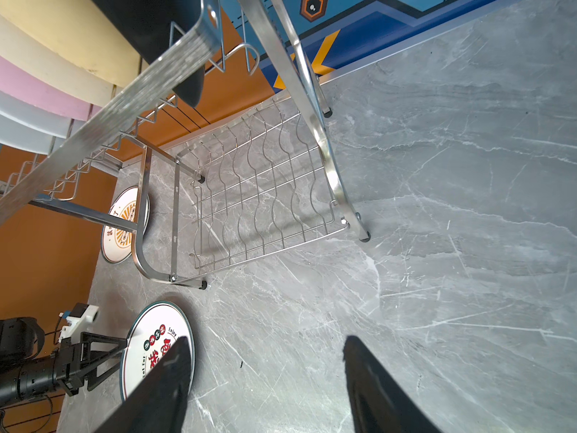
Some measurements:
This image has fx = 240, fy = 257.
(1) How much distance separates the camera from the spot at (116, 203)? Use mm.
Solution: It's roughly 653 mm from the lens.
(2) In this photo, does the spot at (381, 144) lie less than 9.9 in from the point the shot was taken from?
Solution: no
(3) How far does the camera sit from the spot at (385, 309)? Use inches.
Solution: The spot at (385, 309) sits about 13.1 in away.
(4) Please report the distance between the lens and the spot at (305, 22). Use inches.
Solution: Roughly 16.6 in from the viewpoint.
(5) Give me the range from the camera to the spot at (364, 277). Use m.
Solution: 0.354 m.
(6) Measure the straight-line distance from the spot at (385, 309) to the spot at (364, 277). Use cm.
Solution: Approximately 4.4 cm.
